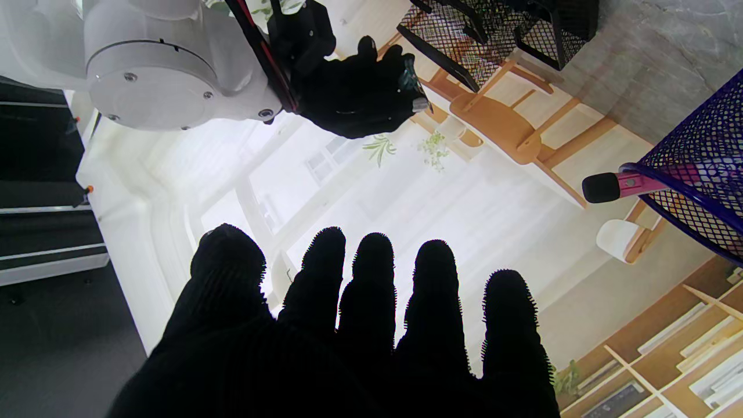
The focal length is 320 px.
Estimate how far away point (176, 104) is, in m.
0.219
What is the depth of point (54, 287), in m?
2.537
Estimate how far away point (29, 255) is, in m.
2.530
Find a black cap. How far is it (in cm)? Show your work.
Position in the image: (599, 183)
Edges: (598, 174), (603, 202)
Apparent span = sqrt((603 - 598)^2 + (202 - 174)^2) = 28 px
Physical span: about 1.6 cm
Depth = focal length * physical span / apparent span = 320 * 1.6 / 28 = 18.3 cm
